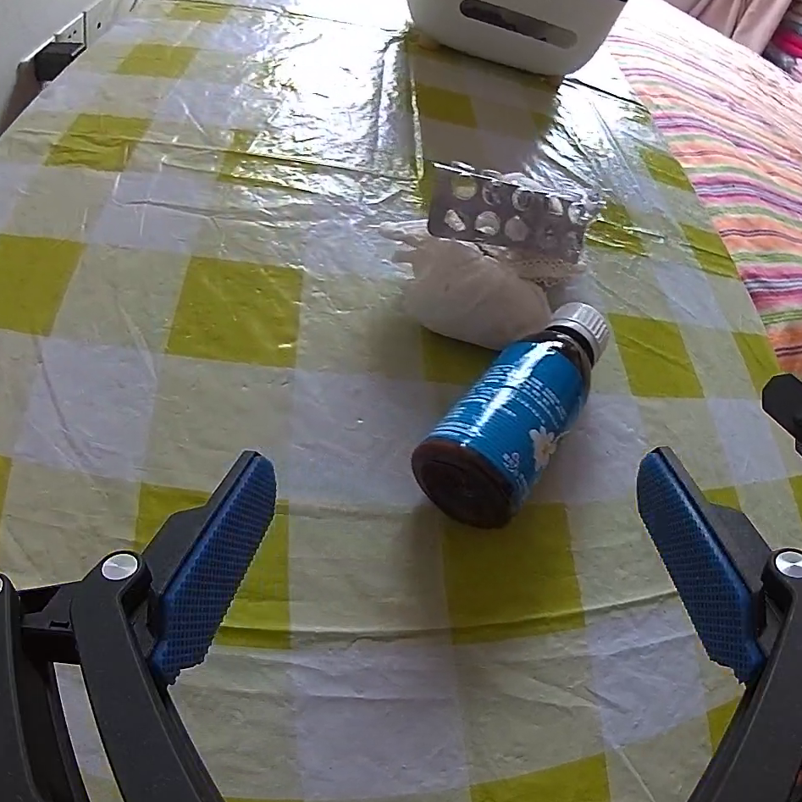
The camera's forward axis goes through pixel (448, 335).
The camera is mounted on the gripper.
Operator: Give the 3D coordinates of the crumpled white tissue relative to the camera origin, in m, with the axis convention x right, y up, z backward.
Robot: (0.009, 0.011, -0.232)
Operator: How many m is the blue-labelled brown bottle from the camera along each axis? The axes are x right, y up, z backward; give signed x, y, z.
Robot: (0.019, -0.034, -0.178)
Operator: The camera defines the axes x right, y up, z backward. What's the position of the empty silver pill blister pack relative to it in m?
Robot: (0.027, 0.054, -0.245)
